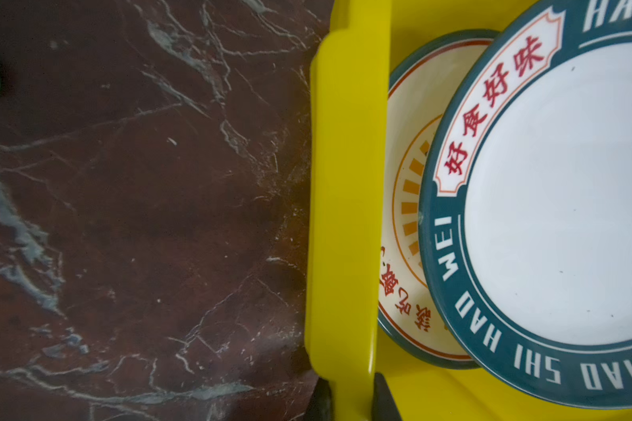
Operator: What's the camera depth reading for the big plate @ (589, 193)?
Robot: 0.140 m
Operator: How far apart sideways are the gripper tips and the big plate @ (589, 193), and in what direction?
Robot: Right: 0.127 m
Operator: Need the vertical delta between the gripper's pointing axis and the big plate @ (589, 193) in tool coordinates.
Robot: Up: 0.042 m
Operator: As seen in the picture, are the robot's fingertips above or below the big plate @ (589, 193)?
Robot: Below
